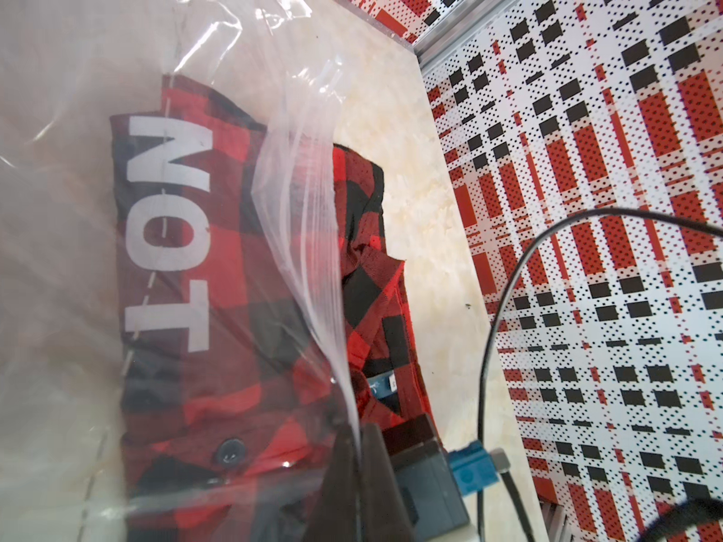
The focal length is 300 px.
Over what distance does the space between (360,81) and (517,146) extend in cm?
27.1

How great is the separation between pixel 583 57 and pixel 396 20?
0.26m

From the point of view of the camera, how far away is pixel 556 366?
0.48m

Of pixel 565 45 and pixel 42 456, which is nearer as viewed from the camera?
pixel 42 456

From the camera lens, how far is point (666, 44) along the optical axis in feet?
1.16

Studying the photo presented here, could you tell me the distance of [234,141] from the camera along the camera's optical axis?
6.94 inches

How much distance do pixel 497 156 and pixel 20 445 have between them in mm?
564

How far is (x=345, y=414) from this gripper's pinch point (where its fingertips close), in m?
0.02

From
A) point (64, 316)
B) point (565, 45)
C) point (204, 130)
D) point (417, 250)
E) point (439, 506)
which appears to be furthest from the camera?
point (565, 45)

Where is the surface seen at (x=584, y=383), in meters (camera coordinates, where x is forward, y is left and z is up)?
(0.460, -0.330, -0.156)

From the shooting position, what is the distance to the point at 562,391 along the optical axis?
48.1 centimetres

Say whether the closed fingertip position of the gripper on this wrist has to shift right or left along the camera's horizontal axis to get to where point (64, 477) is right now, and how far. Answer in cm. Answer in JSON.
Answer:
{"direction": "left", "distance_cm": 12.1}

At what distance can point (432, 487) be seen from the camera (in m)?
0.11

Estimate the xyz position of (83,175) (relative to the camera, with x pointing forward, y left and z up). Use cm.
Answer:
(14.7, 13.8, 4.4)

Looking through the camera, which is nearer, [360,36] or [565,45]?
[360,36]

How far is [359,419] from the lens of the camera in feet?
0.58

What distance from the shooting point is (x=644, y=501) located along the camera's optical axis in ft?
1.42

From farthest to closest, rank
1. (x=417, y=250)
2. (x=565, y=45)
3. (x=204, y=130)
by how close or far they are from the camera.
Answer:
(x=565, y=45), (x=417, y=250), (x=204, y=130)

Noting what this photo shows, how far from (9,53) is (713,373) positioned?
0.66 meters

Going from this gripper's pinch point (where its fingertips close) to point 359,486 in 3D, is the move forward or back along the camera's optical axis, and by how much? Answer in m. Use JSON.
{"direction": "back", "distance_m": 0.021}

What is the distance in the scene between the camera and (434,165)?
1.417 feet

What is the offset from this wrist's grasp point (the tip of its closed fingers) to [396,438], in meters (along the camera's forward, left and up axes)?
(0.031, -0.016, -0.015)

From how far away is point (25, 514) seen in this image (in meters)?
0.11

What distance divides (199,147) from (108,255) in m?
0.07

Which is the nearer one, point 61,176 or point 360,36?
point 61,176

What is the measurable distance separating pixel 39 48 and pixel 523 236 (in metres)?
0.54

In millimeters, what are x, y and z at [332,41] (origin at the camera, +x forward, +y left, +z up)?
(323, 31, 231)
